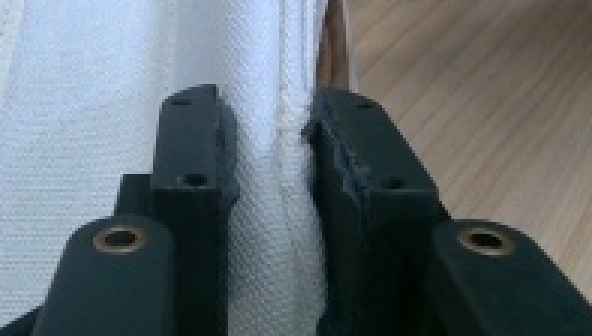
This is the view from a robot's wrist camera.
* **spatial distance the spot at (542,286) to the white cloth at (115,19):** 6 inches
* **spatial distance the spot at (413,94) to the spot at (299,109):** 5 inches
* **spatial distance the spot at (205,133) to the spot at (542,64):** 8 inches
